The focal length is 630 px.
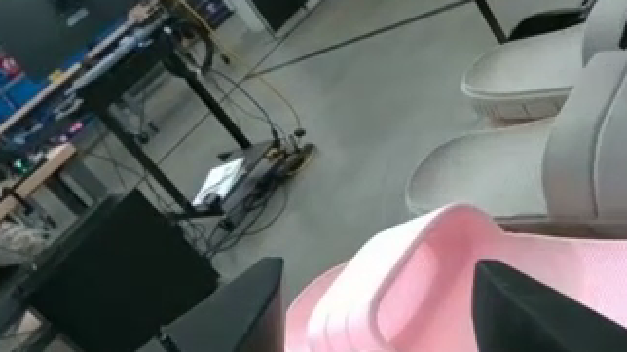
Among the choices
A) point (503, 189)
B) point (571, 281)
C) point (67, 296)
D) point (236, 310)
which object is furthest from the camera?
point (67, 296)

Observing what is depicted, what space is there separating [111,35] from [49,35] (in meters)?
0.274

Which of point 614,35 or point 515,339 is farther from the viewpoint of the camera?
point 614,35

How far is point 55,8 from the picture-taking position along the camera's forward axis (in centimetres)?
281.6

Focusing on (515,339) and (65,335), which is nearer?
(515,339)

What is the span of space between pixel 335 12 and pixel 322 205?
8.572 ft

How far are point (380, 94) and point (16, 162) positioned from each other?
1793 mm

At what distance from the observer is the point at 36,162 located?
2.857 meters

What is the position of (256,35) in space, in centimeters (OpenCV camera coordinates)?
(-47.6, -116.5, 526.0)

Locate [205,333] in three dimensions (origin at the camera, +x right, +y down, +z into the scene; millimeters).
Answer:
(-13, 19, 76)

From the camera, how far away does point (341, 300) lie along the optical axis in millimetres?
335

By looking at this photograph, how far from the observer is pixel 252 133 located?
11.983 feet

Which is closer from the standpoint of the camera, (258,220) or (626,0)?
(626,0)

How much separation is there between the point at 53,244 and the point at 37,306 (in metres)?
0.317

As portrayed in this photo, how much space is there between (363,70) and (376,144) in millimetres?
983

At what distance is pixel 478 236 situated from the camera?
32.8 cm

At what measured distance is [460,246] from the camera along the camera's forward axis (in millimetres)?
327

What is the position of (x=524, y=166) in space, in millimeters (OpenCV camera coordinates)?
(143, -7, 423)

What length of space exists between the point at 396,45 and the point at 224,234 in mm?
1554

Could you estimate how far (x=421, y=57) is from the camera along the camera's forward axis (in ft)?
10.932

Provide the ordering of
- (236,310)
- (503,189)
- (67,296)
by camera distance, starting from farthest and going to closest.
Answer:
(67,296) > (503,189) > (236,310)

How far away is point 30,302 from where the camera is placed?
2.252 metres

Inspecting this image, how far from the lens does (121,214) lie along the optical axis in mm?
2437
